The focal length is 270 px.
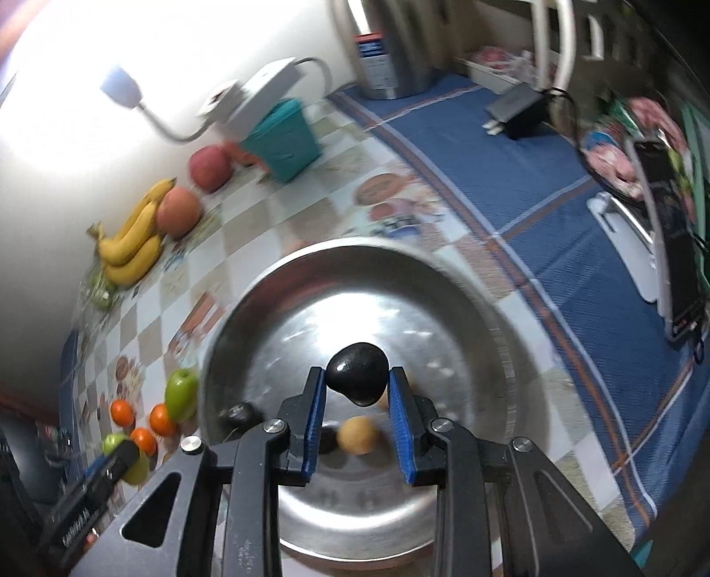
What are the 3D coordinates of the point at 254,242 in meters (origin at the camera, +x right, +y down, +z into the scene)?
(-0.109, -0.070, 0.281)

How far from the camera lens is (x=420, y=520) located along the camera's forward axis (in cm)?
13.2

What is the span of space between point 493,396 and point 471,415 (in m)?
0.022

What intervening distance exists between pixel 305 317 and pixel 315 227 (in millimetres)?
93

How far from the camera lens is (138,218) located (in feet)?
1.035

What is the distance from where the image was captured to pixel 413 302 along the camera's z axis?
198mm

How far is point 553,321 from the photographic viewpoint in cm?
16.0

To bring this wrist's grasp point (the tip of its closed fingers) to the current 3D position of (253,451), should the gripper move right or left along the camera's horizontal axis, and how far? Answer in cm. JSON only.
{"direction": "left", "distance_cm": 2.8}

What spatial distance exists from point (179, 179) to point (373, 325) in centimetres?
45.1

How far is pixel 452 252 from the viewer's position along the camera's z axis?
0.674ft

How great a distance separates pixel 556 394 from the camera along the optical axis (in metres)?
0.142

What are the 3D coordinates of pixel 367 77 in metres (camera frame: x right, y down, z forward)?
(0.021, -0.341, 0.301)

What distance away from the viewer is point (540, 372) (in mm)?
151

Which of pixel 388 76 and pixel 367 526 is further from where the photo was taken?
pixel 388 76

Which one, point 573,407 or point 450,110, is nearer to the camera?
point 573,407

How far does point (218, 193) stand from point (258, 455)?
0.413m

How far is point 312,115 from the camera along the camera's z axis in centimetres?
36.6

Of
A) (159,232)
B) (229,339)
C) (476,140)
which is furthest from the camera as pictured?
(159,232)

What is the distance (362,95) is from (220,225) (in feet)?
1.010

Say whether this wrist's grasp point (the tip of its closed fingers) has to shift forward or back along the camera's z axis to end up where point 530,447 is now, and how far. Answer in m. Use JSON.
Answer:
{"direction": "back", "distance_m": 0.070}

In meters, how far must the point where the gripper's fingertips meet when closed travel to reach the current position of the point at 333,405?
0.076

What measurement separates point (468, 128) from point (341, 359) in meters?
0.309

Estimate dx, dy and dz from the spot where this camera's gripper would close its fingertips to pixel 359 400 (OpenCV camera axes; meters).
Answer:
(0.001, 0.006, -0.013)

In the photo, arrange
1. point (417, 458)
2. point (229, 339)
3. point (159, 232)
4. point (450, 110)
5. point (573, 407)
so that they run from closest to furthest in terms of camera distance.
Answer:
point (417, 458) → point (573, 407) → point (229, 339) → point (450, 110) → point (159, 232)

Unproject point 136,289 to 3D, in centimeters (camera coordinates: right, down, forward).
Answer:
(-36.9, -2.8, 35.5)

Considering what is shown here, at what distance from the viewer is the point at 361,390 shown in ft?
0.375

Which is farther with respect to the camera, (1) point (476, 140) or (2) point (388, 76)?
(2) point (388, 76)
